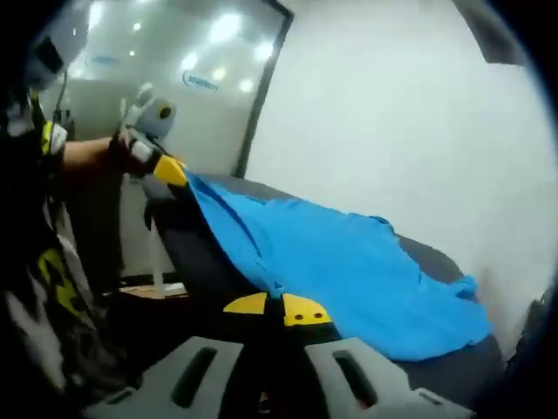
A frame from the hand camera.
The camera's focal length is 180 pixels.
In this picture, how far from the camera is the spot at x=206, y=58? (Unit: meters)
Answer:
The spot at x=206, y=58 sits about 0.770 meters away.
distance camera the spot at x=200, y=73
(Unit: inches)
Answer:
Close to 31.6 inches.
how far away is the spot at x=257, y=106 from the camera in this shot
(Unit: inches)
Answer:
44.9 inches, roughly.
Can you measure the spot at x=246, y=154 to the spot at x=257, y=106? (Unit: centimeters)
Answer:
Roughly 35.7 centimeters.
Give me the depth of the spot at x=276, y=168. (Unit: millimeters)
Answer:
Close to 1051 millimeters.
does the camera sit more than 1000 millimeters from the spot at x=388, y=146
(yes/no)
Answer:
no
